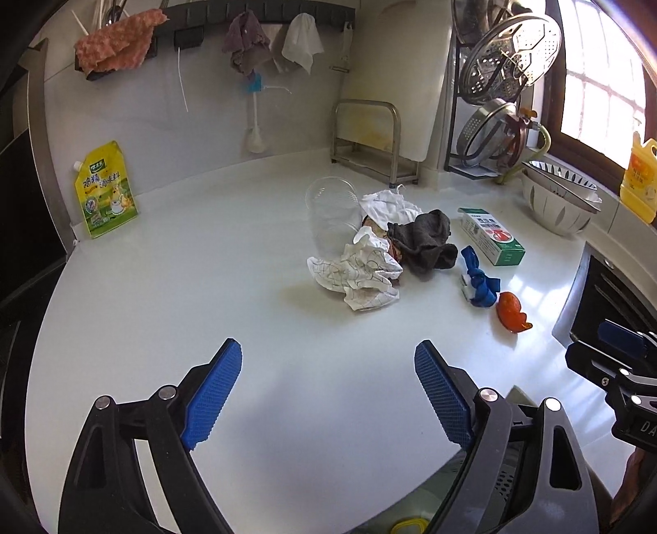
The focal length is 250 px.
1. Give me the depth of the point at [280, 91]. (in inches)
17.0 in from the camera.
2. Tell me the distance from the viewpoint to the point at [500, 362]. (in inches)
6.8 in or so.
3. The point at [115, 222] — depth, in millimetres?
The depth is 370 mm.
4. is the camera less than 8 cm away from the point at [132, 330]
No.
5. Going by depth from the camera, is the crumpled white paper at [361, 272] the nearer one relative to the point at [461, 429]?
No.
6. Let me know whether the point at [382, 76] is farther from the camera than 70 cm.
No.
